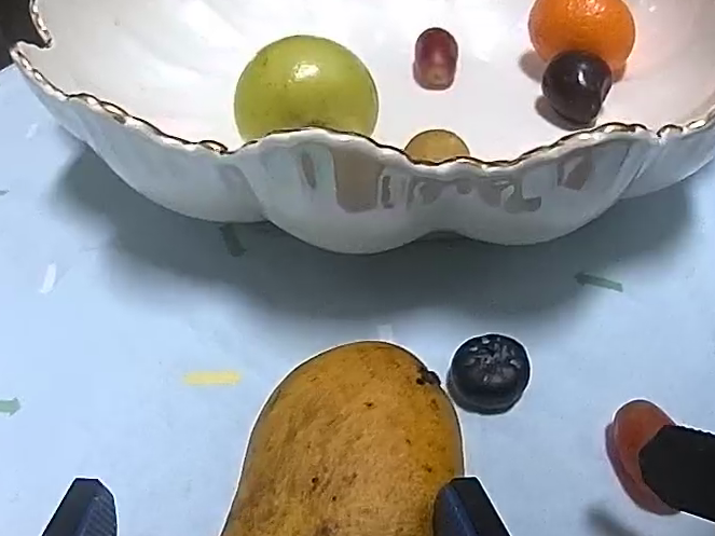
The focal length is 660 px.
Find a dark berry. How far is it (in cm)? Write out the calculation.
Location: (490, 369)
Opposite edges: (489, 334), (489, 412)
Apparent size = 412 - 334 = 78 px
Physical size ~ 2.0 cm
Distance from the camera = focal length * physical size / apparent size = 660 * 2.0 / 78 = 16.9 cm
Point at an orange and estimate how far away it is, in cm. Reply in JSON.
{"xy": [567, 18], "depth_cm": 22.5}
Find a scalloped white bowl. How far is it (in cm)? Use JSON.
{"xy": [136, 67], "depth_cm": 26.6}
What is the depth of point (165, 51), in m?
0.28
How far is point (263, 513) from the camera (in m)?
0.13
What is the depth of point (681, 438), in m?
0.11
